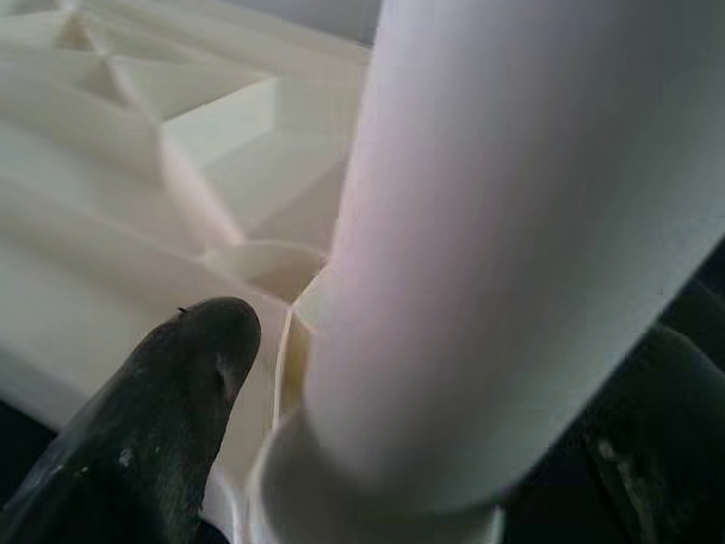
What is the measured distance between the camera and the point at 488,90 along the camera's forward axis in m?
0.04

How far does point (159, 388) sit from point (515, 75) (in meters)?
0.06

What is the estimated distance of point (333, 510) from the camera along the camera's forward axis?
67 millimetres

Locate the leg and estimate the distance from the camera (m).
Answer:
(513,227), 0.047 m

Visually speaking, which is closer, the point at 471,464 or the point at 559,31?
the point at 559,31

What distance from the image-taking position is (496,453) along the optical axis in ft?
0.20

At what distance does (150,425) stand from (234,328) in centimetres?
2.5

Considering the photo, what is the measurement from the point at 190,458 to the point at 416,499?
32 millimetres

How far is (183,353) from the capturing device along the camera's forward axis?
0.233 ft

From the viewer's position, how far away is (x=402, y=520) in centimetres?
6.5

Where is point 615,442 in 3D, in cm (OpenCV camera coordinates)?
(3.5, 2.4, 6.7)

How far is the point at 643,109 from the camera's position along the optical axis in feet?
0.13

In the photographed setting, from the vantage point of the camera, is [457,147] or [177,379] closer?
[457,147]

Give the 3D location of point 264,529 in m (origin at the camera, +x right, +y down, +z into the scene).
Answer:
(-0.015, 0.039, 0.072)

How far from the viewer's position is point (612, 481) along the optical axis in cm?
6.8

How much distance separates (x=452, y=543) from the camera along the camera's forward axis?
6.6cm
